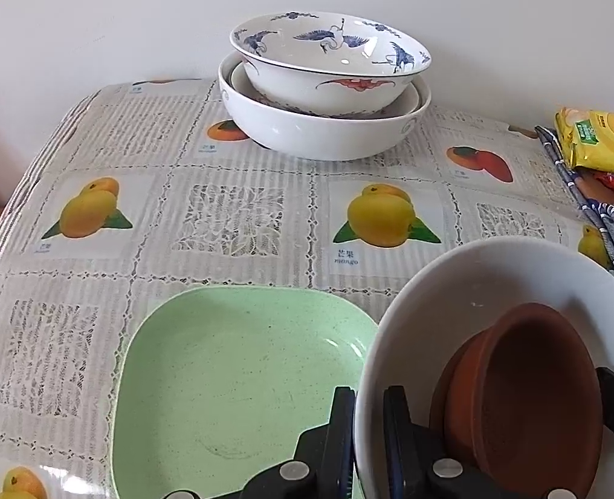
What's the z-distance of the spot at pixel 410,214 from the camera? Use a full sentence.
The range from the camera to the spot at pixel 410,214 is 29.9 cm.

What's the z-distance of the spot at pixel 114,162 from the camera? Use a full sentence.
The range from the camera to the spot at pixel 114,162 is 31.6 cm.

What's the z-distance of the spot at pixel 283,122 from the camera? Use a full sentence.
The range from the camera to the spot at pixel 283,122 is 26.9 cm.

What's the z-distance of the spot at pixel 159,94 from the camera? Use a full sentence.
The range from the camera to the spot at pixel 159,94 is 39.6 cm.

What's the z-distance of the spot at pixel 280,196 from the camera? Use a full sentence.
The range from the camera to the spot at pixel 280,196 is 30.3 cm.

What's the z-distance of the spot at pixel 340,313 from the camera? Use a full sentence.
The range from the camera to the spot at pixel 340,313 is 20.0 cm.

